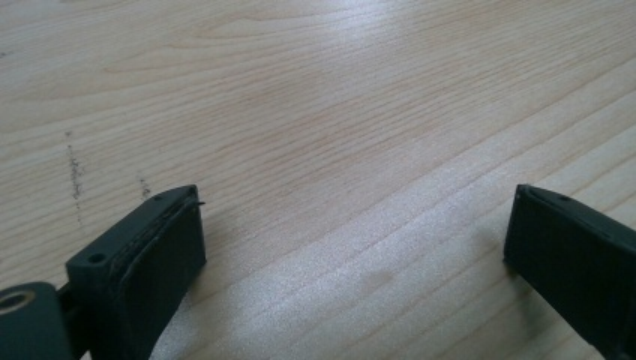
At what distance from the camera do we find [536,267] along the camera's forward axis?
0.07 metres

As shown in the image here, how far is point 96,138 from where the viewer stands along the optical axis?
0.388 feet

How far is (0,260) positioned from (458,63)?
0.565 ft

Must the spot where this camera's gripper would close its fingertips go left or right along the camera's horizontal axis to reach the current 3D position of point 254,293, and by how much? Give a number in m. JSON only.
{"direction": "left", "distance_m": 0.028}

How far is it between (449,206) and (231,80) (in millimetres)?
94

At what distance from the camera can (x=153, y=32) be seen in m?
0.14

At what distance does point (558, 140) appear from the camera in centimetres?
11.4

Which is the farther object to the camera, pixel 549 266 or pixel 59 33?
pixel 59 33

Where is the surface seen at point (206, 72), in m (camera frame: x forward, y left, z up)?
(0.132, 0.045, 0.044)

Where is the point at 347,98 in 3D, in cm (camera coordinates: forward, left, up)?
(12.4, -1.1, 3.1)

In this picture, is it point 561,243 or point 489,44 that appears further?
point 489,44

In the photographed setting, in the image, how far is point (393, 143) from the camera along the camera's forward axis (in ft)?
0.38

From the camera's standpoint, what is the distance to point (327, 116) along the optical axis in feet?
0.40

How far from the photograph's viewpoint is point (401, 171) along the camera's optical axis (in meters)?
0.11

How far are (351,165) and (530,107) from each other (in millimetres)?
72

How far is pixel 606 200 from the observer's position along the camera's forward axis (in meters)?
0.10

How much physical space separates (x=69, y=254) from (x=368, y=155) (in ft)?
0.33

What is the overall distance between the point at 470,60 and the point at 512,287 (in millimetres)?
89

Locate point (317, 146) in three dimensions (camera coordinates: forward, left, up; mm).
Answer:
(115, 0, 12)

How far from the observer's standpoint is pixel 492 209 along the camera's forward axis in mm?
103

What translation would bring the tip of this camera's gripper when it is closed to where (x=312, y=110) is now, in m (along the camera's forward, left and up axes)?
(0.008, 0.012, 0.034)

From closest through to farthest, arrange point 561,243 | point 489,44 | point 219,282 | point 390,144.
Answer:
point 561,243 → point 219,282 → point 390,144 → point 489,44

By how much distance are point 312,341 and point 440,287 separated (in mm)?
39

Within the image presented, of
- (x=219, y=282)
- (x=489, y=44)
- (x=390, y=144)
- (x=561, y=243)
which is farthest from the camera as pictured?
(x=489, y=44)

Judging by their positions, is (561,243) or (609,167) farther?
(609,167)

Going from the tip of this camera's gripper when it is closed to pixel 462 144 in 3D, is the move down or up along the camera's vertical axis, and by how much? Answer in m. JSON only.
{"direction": "up", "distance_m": 0.020}

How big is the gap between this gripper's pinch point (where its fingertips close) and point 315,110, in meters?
0.04
